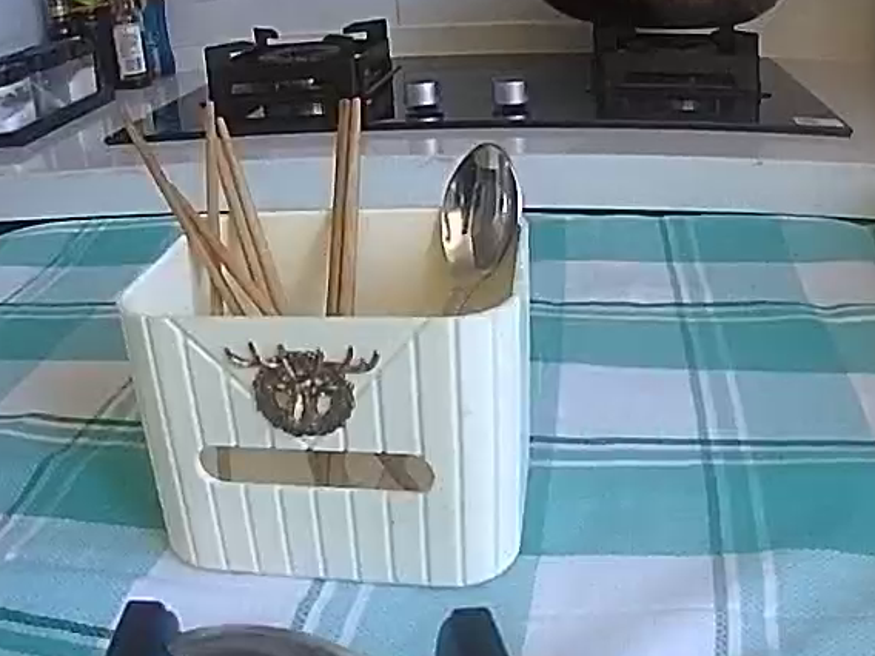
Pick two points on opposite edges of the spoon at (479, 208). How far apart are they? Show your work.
True size ≈ 6.4 cm
Edges: (479, 145), (479, 285)
Size in pixels = 285 - 145 = 140 px
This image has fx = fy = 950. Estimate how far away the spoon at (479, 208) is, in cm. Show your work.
Depth = focal length * true size / size in pixels = 950 * 6.4 / 140 = 43.4 cm
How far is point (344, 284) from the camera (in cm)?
44.1
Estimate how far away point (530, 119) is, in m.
0.841
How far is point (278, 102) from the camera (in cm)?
103.2
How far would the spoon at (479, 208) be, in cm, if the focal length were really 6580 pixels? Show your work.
Depth = focal length * true size / size in pixels = 6580 * 6.4 / 140 = 300.8 cm
